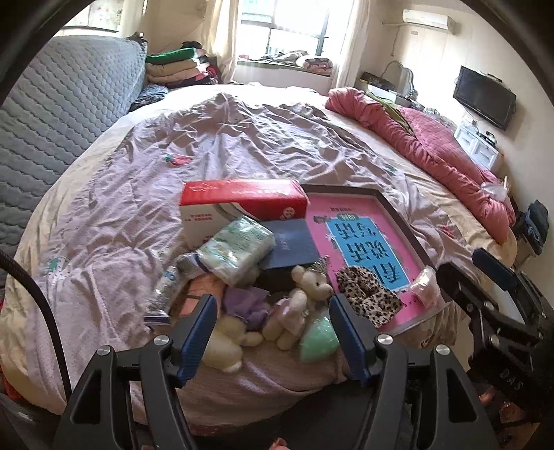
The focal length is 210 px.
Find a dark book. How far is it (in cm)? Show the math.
Location: (291, 246)
Endpoints: (285, 291), (291, 219)
Apparent span = √((291 − 285)² + (291 − 219)²) = 72 px
True span ≈ 9.6 cm
Depth = focal length × true span / apparent span = 210 × 9.6 / 72 = 28.0 cm
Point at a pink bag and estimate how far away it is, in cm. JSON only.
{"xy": [424, 284], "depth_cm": 26.6}
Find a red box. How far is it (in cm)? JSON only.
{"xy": [242, 201], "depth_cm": 27.2}
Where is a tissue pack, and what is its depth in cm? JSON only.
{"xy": [238, 249], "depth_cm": 22.9}
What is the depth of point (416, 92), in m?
1.893
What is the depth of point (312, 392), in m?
0.204
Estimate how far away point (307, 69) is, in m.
2.262
